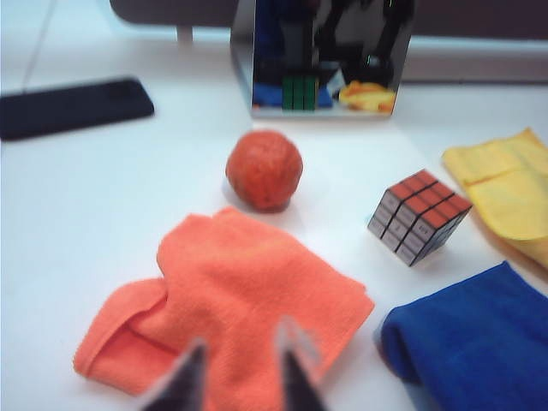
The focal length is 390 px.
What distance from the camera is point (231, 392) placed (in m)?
0.244

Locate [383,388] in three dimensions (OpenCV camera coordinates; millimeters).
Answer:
(74, 133, 285)

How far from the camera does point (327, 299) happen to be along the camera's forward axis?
28.1cm

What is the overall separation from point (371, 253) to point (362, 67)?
0.828 ft

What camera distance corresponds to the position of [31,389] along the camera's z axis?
250mm

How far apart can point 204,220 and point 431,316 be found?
7.72 inches

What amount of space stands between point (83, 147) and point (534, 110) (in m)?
0.645

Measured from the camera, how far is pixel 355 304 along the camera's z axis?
0.280 meters

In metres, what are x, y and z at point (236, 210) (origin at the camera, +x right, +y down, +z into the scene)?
(-0.044, 0.004, 0.382)

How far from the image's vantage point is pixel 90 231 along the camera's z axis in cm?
34.0

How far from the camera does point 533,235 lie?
0.383 m

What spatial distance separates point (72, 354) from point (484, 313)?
0.319m

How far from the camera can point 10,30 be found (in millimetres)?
558

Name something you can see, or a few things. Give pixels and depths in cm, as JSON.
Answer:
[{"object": "orange rag", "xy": [231, 300], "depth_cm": 26.1}]

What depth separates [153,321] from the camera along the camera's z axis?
0.857 feet

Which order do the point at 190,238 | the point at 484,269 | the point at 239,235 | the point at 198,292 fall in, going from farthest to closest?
the point at 484,269
the point at 239,235
the point at 190,238
the point at 198,292

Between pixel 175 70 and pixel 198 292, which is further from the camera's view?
pixel 175 70

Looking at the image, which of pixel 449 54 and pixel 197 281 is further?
pixel 449 54
